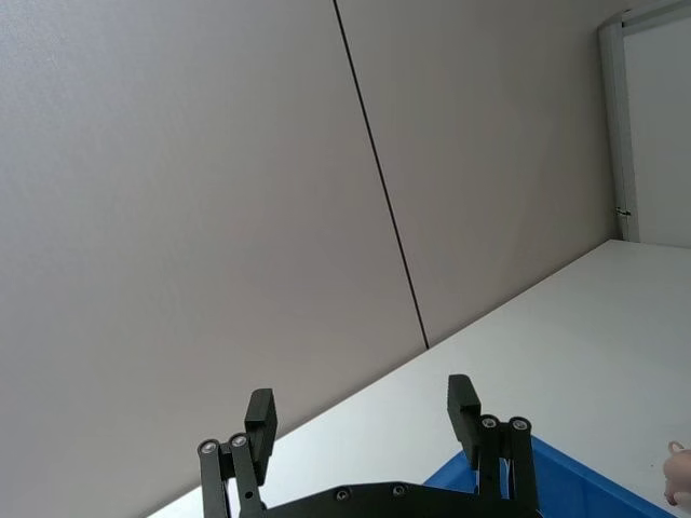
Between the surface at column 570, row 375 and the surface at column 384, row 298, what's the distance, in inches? approximately 9.3 in
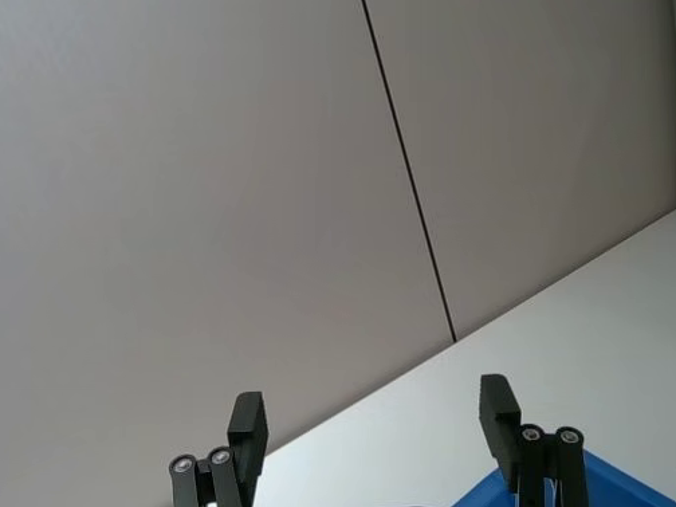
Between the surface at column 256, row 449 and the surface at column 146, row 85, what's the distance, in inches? approximately 13.8 in
